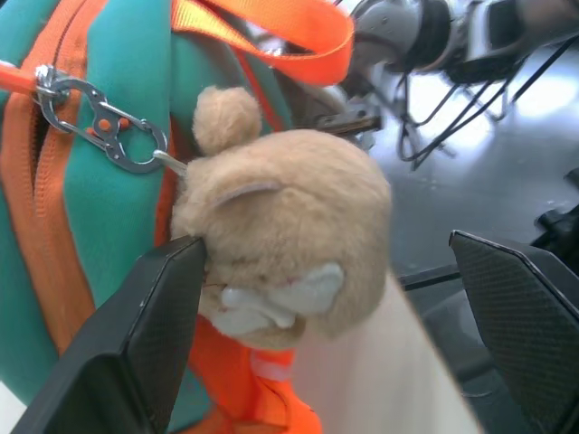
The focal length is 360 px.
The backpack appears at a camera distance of 9.7 cm.
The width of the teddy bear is 6.2 cm.
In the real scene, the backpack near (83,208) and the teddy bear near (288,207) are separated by 5.6 cm, point to point.
